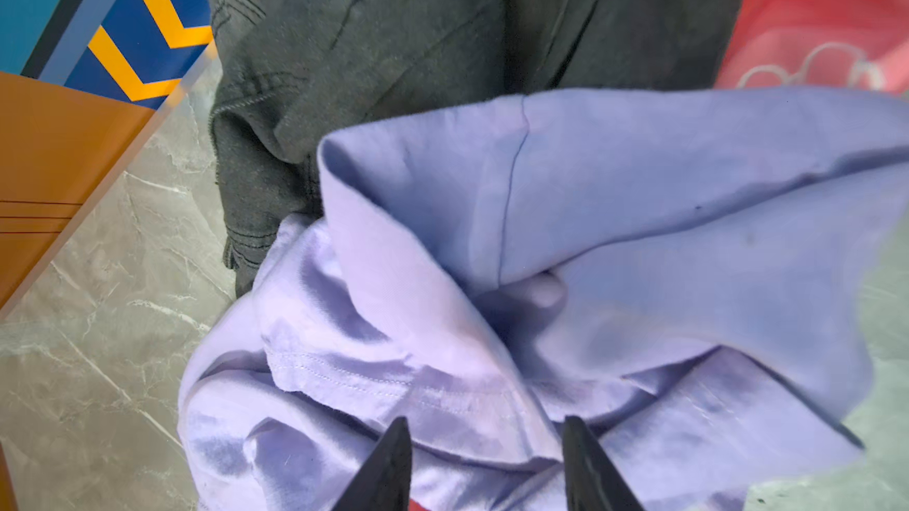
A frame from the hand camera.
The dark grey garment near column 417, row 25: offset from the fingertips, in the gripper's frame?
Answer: Left: 0.8 in; up: 3.7 in; forward: 2.5 in
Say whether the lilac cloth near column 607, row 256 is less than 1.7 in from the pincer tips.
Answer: No
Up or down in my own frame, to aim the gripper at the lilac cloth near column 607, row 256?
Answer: Up
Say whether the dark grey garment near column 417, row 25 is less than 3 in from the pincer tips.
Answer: No
